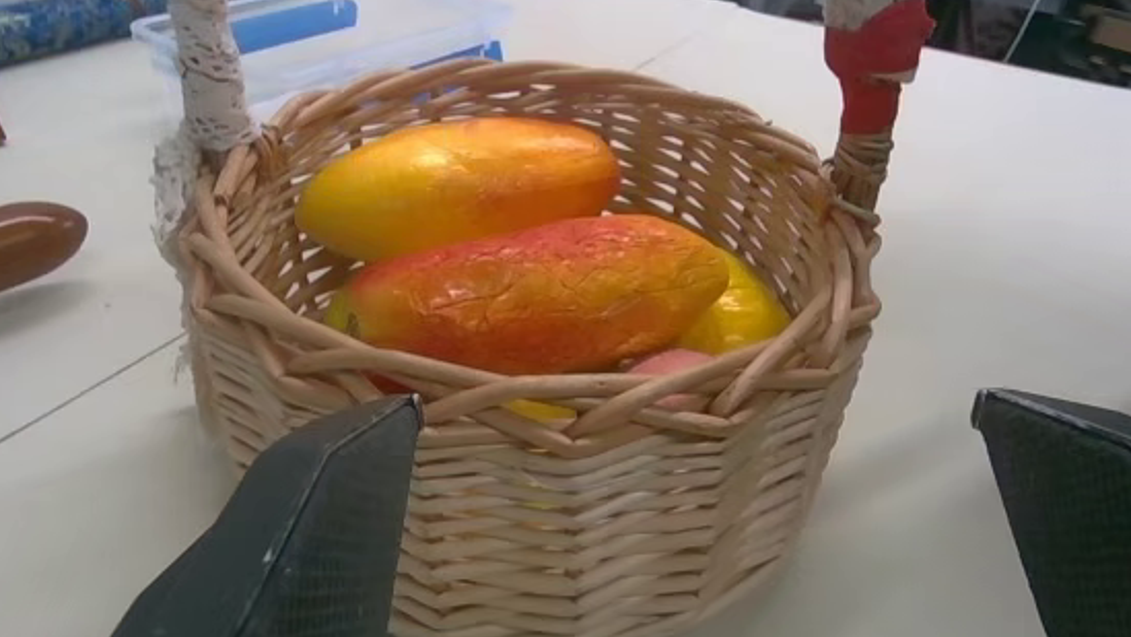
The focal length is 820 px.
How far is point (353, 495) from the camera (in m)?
0.077
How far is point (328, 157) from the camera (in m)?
0.278
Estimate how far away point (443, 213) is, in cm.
26.0
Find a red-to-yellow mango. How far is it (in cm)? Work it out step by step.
Position in the image: (431, 186)
Edges: (294, 214), (611, 149)
Apparent size = √((611 − 294)² + (214 − 149)²) = 324 px
Physical size ≈ 11.1 cm
Distance = focal length × physical size / apparent size = 820 × 11.1 / 324 = 28.1 cm
